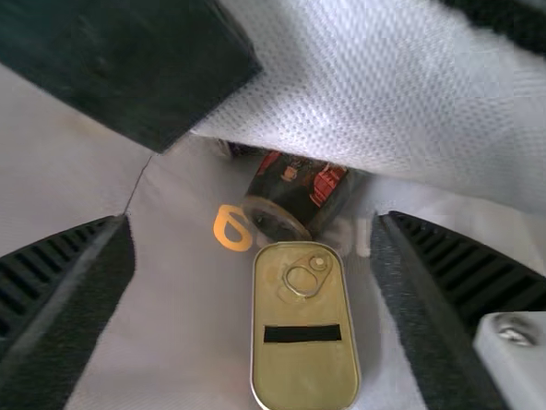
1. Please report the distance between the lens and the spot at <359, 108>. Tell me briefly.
Roughly 6.3 cm from the viewpoint.
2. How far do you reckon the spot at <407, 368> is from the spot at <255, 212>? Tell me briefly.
I'd say 14.3 cm.
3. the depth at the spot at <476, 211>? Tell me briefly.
Maybe 28.2 cm.
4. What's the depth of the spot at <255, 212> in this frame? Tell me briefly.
25.5 cm.
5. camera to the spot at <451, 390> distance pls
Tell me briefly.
Looks like 6.6 cm.
